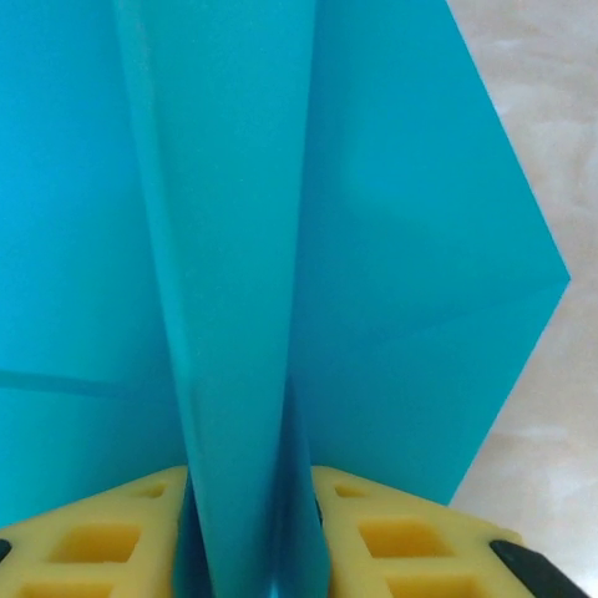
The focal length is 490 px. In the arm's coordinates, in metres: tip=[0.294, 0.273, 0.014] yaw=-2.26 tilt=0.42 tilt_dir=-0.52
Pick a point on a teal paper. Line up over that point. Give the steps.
Teal paper: pixel (57, 329)
Going straight down, the gripper lands at: (251, 489)
Offset right in the picture: about -0.039 m
Offset up in the picture: about 0.030 m
Picture right, in the arm's axes = (cos(yaw), sin(yaw)) = (cos(-2.26), sin(-2.26)) = (-0.636, -0.772)
Picture up, in the arm's axes = (-sin(yaw), cos(yaw)) = (0.772, -0.636)
Move = offset right * picture right + offset up * picture up = -0.039 * (-0.636, -0.772) + 0.030 * (0.772, -0.636) = (0.048, 0.011) m
New position = tip + move = (0.294, 0.273) + (0.048, 0.011) = (0.342, 0.284) m
Length of the move = sqrt(0.048^2 + 0.011^2) = 0.049 m
Lined up before moving (within 0.02 m)? 0.049 >= 0.02, so no
